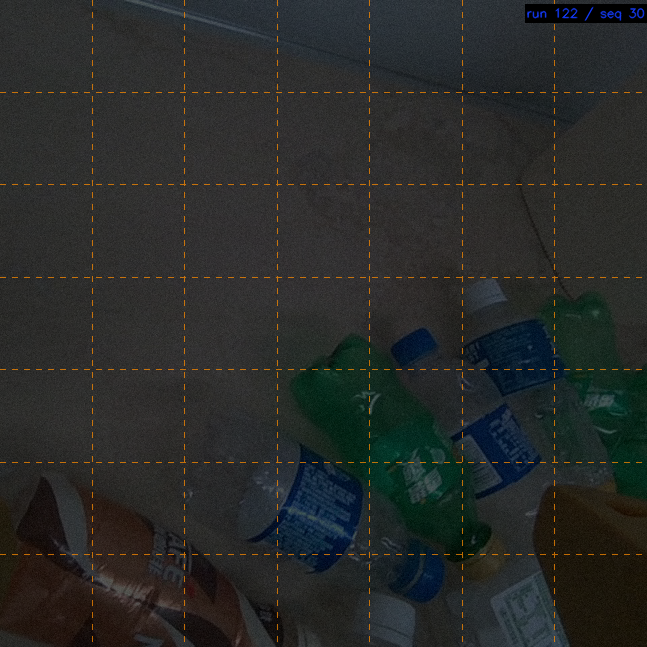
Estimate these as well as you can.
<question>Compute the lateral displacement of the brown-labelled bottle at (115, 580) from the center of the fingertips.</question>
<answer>0.059 m to the left</answer>
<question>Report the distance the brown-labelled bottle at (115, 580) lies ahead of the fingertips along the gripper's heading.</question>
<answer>0.068 m</answer>
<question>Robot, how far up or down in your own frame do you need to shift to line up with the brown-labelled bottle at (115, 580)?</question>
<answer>0.108 m down</answer>
